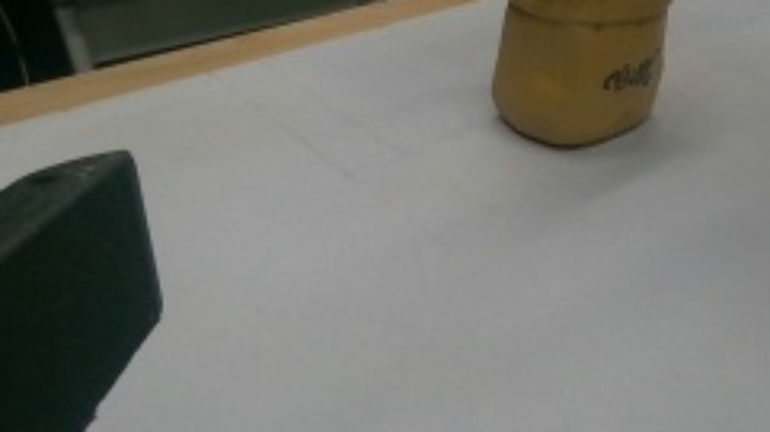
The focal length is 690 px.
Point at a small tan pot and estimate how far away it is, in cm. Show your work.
Position in the image: (583, 36)
Edges: (503, 31), (661, 52)
Span in pixels = √((661 − 503)² + (52 − 31)²) = 159 px
Real span ≈ 7.4 cm
Distance from the camera = focal length × real span / span in pixels = 690 × 7.4 / 159 = 32.1 cm
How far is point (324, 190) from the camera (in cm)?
29.6
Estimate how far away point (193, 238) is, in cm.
26.6
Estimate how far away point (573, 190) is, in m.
0.297
